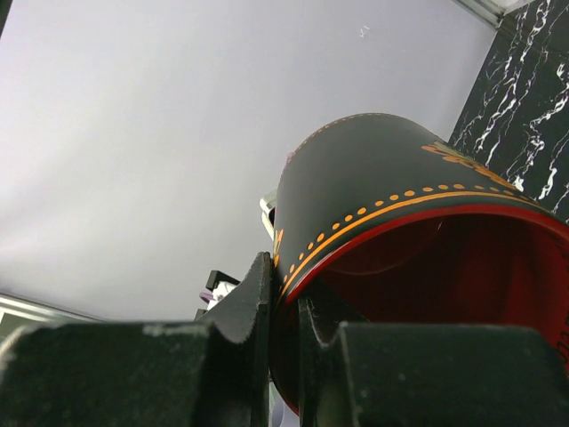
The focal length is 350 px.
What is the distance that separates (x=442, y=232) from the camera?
0.604 feet

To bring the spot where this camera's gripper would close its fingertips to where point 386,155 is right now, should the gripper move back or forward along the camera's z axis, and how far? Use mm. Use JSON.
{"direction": "back", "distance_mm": 23}

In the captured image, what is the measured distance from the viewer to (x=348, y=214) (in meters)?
0.10

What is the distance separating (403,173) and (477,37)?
0.96 meters

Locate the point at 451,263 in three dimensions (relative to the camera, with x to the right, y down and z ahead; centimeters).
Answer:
(8.3, 2.4, 17.7)

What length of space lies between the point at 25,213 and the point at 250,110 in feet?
1.66

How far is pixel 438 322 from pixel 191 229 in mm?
672

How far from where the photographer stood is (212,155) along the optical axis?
759 millimetres

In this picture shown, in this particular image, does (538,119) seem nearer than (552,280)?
No

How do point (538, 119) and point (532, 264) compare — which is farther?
point (538, 119)

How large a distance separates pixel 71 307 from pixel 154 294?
0.17 m

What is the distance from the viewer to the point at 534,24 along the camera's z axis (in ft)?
2.28

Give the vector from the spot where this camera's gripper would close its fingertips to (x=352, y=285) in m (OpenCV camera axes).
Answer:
(0.036, 0.017, 0.038)

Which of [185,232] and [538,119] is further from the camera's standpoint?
[185,232]

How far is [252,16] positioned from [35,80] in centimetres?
44.6

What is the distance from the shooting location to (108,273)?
2.473 feet

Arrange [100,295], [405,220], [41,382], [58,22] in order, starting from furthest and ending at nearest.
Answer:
1. [100,295]
2. [58,22]
3. [405,220]
4. [41,382]

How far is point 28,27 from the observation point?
0.64m

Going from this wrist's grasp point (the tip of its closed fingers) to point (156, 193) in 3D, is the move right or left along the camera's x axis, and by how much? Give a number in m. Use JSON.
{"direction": "left", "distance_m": 0.282}

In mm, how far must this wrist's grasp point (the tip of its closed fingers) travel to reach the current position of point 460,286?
90

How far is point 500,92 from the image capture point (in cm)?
71.0

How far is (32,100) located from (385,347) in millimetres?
839

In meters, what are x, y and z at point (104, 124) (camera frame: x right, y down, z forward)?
(-0.371, -0.188, 0.698)

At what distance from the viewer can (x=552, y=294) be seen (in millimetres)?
130

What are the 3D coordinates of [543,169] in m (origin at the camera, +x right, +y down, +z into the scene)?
(0.412, -0.077, 0.555)

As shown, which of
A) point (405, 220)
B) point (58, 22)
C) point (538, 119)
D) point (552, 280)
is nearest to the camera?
point (405, 220)

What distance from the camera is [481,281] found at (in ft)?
0.54
